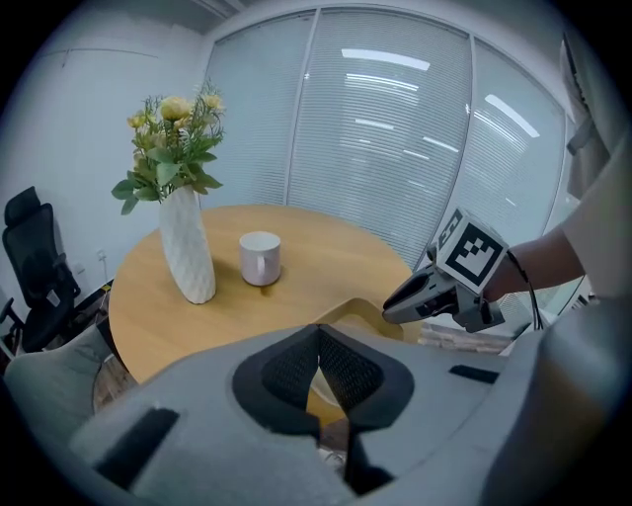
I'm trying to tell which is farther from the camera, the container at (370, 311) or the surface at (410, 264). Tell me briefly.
The surface at (410, 264) is further away.
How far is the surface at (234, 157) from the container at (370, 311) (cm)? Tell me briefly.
About 143.0 cm, straight-line.
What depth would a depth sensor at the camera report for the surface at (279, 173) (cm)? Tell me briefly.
Close to 99.7 cm.
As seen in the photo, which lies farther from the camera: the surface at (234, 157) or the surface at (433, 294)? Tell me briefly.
I'd go with the surface at (234, 157).
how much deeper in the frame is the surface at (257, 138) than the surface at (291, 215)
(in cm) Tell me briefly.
13.0 cm more distance.
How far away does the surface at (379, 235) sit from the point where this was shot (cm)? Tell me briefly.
Around 100.2 cm.
